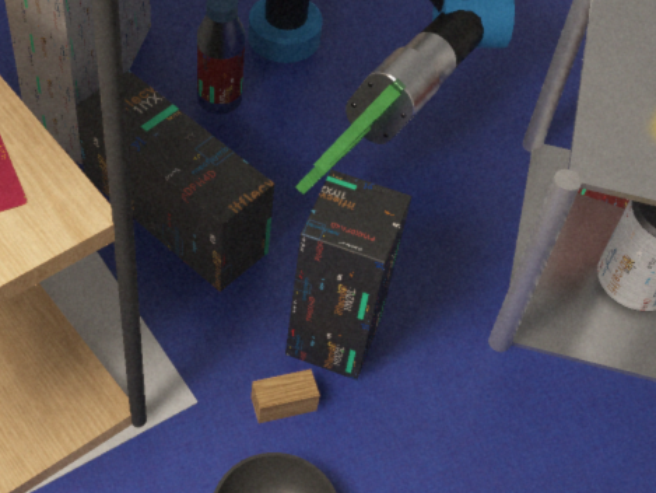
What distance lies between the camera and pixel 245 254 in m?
1.000

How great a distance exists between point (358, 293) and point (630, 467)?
11.09 inches

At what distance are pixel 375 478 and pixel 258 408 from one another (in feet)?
0.364

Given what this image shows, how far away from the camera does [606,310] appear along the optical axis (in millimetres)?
1032

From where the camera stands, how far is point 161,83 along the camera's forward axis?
3.782 ft

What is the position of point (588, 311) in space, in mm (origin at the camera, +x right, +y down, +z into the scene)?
(236, 59, 1029)

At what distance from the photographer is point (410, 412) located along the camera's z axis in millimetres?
956

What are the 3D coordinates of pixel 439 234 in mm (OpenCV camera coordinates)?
(106, -11, 1071)

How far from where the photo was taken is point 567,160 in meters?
1.135

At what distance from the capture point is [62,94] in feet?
3.295

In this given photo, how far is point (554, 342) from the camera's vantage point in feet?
3.299

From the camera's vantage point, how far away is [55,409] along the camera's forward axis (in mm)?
904

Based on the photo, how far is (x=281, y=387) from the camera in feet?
3.043

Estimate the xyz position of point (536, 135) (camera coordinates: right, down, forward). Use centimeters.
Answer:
(20.7, -11.1, 112.5)

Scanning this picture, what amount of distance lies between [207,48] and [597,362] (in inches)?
18.16
